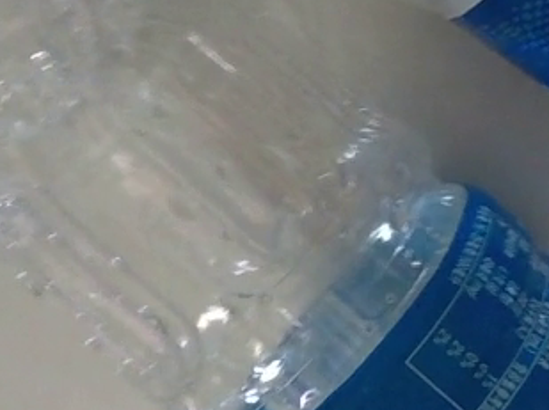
Between pixel [516, 355] and pixel [182, 235], what's closest to the camera? Format: JSON
Answer:
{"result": "pixel [516, 355]"}
Is pixel [260, 11] nearer to the camera than pixel [114, 343], or the other way round? Format: JSON
Answer:
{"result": "pixel [260, 11]"}
Tell me which of pixel [459, 160] and pixel [418, 352] sits nearer to the lens. Format: JSON
Answer:
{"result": "pixel [418, 352]"}
Find the distance between pixel [34, 228] and the camera. I need it in millimetres. Format: JSON
Answer:
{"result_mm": 176}
